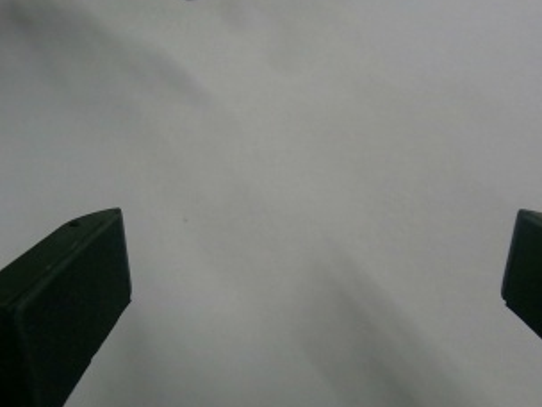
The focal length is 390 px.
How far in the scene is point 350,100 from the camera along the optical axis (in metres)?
0.190

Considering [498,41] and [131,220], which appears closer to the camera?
[131,220]

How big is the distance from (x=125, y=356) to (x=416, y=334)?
10.9 centimetres

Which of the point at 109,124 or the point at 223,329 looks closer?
the point at 223,329

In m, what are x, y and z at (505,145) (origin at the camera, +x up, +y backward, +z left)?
(0.026, -0.169, -0.104)

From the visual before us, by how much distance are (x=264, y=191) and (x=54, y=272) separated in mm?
112

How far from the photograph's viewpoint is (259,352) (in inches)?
5.59

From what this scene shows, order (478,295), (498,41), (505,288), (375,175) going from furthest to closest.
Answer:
1. (498,41)
2. (375,175)
3. (478,295)
4. (505,288)

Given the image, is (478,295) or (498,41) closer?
(478,295)

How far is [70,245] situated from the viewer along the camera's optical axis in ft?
0.243

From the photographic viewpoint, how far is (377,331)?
0.459 ft

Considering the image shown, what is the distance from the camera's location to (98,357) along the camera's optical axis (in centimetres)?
14.9

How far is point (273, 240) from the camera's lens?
160 mm

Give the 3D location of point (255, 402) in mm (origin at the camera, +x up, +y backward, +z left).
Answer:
(-70, -135, 5)

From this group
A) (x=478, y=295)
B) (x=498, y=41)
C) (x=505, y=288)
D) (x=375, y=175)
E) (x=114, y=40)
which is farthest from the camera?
(x=114, y=40)

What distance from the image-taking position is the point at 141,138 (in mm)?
192

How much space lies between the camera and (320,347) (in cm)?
14.0

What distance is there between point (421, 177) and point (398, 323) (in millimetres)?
64

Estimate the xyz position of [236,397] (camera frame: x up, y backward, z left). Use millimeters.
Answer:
(-69, -137, 12)

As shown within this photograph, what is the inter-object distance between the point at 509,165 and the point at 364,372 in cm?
10.7

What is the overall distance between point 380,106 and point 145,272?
0.132 m

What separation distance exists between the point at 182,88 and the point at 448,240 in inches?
5.88

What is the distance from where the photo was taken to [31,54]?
0.232 m
